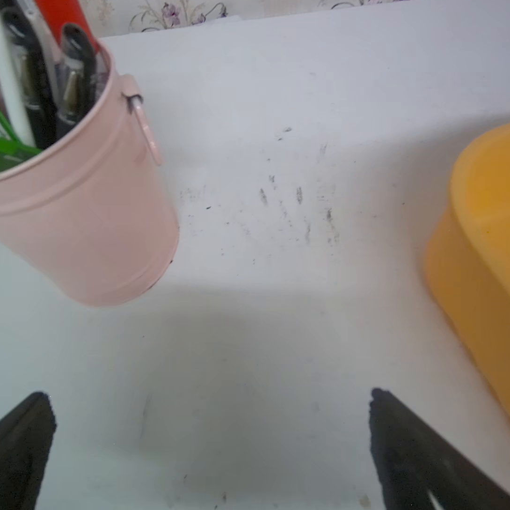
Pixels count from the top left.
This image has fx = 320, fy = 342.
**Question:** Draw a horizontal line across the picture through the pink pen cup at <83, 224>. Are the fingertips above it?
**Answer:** no

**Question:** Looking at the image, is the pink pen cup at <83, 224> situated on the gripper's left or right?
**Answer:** left

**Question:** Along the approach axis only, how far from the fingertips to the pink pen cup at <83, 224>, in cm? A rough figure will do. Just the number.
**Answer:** 7

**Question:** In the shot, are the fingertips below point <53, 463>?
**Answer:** no

